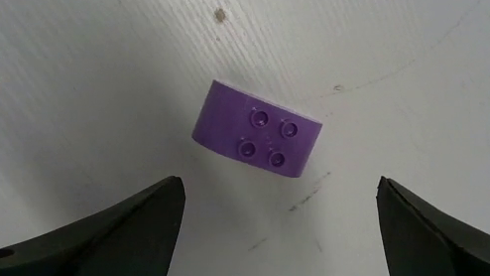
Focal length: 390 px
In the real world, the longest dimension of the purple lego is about 6 centimetres.
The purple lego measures 3 centimetres across.
